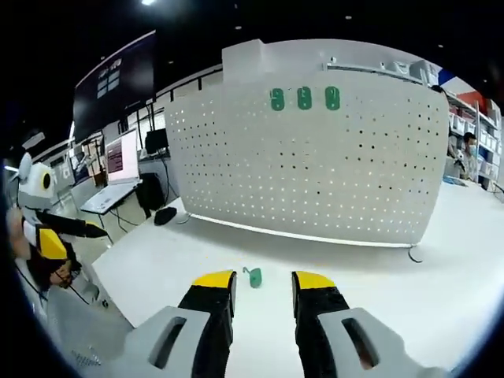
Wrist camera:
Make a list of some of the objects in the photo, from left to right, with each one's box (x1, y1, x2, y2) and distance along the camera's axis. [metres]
white pegboard: [165, 71, 448, 244]; 0.274 m
green plastic hook: [243, 267, 261, 288]; 0.295 m

